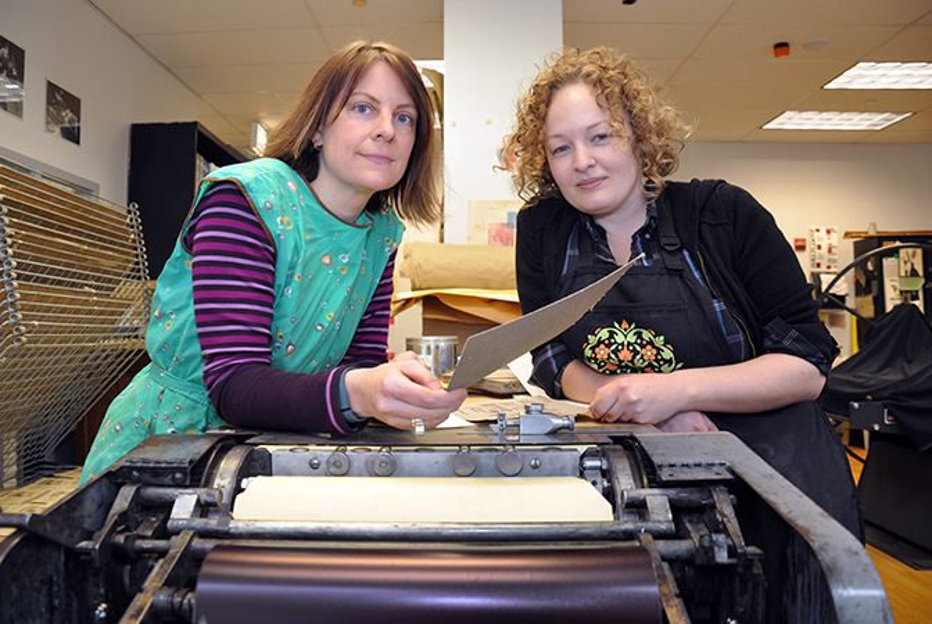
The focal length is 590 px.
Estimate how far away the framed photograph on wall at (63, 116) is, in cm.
346.3
